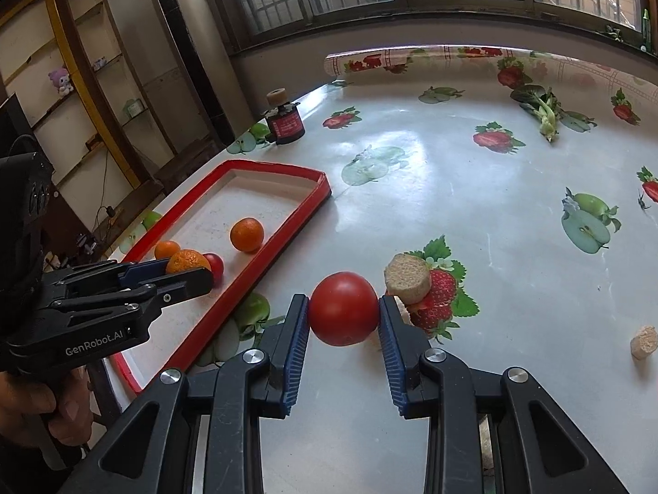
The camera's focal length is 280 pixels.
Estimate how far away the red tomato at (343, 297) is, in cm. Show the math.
Actual span ≈ 3.2 cm
Endpoints: (343, 271), (343, 345)
Apparent span = 345 - 271 = 74 px
Depth = focal length * actual span / apparent span = 280 * 3.2 / 74 = 12.1 cm
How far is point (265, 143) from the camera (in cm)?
48.9
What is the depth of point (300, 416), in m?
0.165
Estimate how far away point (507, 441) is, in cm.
4.8
